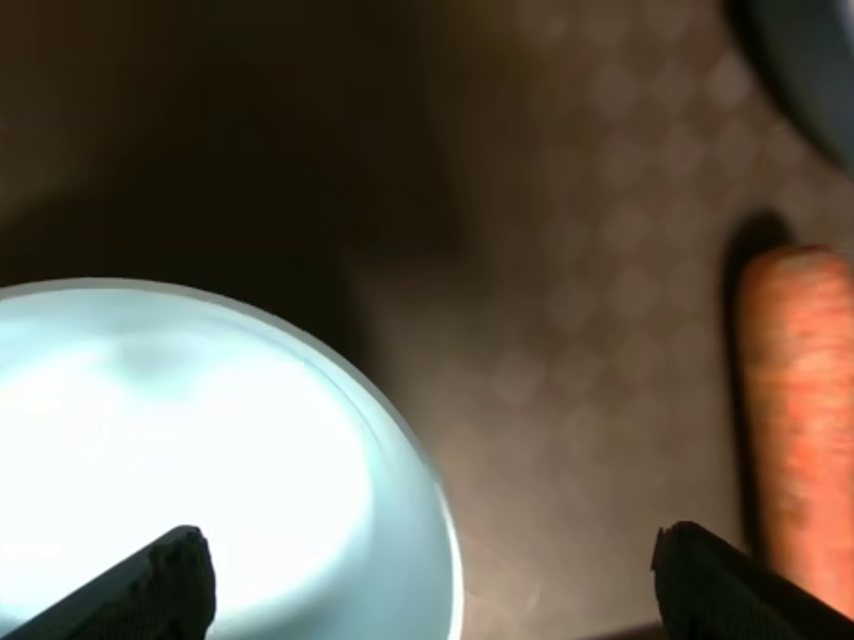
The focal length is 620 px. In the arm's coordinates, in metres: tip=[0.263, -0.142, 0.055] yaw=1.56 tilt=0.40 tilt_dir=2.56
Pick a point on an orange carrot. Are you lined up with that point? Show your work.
Orange carrot: pixel (803, 435)
Spot straight below the gripper: (378, 461)
Offset right in the picture ≈ 0.106 m
Offset up in the picture ≈ 0.005 m
Picture right, in the arm's axes = (cos(yaw), sin(yaw)) = (cos(1.56), sin(1.56)) = (0.011, 1.000)
Picture up, in the arm's axes = (-sin(yaw), cos(yaw)) = (-1.000, 0.011)
Move = offset right * picture right + offset up * picture up = 0.106 * (0.011, 1.000) + 0.005 * (-1.000, 0.011) = (-0.004, 0.106) m
New position = tip + move = (0.263, -0.142) + (-0.004, 0.106) = (0.259, -0.036) m
Distance to move = sqrt((-0.004)^2 + 0.106^2) = 0.106 m
Lined up (within 0.02 m)? 0.106 >= 0.02, so no
